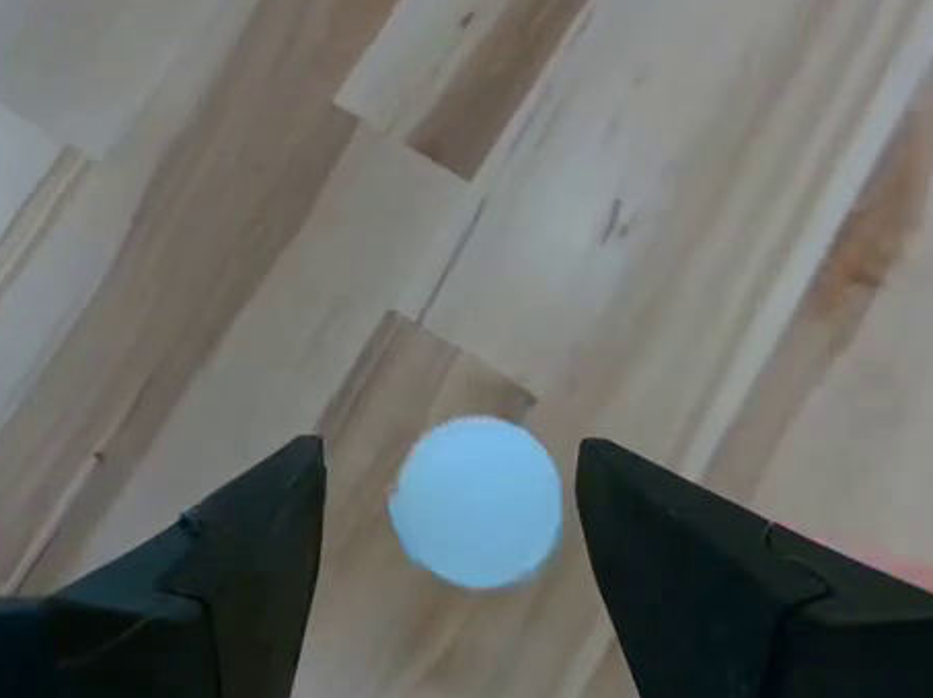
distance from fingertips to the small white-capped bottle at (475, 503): 12 mm
